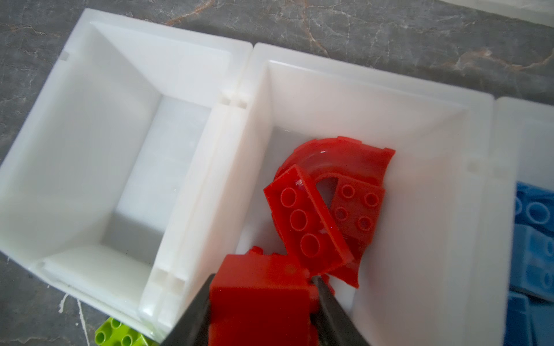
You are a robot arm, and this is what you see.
**If the robot kept only the left half of the image, would the part of the white bin seen at column 170, row 117 still be visible?**
yes

**Should the camera swing left or right to bring the white bin seen at column 170, row 117 toward the centre of the view?**
left

